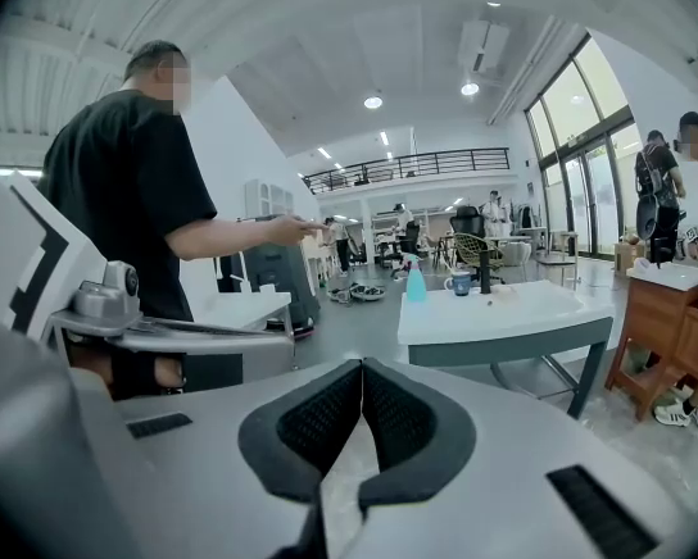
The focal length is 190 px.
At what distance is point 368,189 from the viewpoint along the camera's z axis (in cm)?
594.4

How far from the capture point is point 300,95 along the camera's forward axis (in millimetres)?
4146

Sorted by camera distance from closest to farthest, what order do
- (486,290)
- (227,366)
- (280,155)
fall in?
(227,366), (486,290), (280,155)

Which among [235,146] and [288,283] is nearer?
[288,283]

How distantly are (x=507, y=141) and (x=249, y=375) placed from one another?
7.915 m

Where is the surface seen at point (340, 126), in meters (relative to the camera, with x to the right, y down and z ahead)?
(-0.355, -4.984, 5.226)

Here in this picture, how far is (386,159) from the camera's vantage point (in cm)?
578.4

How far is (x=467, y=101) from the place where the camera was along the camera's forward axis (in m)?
3.866

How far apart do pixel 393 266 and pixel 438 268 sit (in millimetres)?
1043

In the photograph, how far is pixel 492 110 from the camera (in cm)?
387.3

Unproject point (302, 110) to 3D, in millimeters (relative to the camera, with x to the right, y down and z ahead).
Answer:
(-1570, -5207, 4720)

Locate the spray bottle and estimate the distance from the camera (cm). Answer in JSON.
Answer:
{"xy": [416, 280], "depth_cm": 74.2}

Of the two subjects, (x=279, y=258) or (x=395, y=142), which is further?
(x=395, y=142)

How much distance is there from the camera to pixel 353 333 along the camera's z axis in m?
1.621

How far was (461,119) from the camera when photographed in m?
4.502

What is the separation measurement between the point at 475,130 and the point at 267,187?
21.710ft

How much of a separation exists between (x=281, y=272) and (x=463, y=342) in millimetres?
1352

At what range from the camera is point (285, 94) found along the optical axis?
4.012 metres
